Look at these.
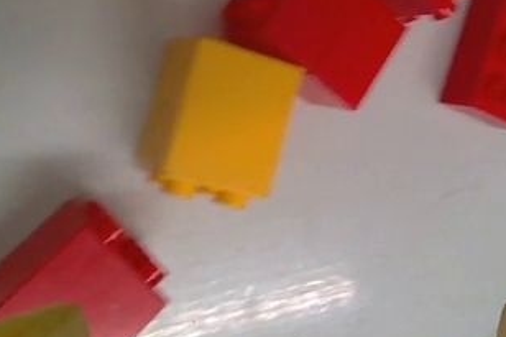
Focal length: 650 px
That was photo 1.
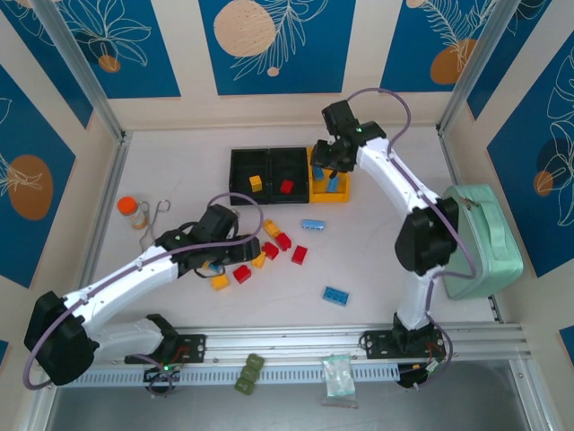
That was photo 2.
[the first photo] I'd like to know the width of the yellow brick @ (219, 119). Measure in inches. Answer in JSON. {"estimate_in": 1.5}
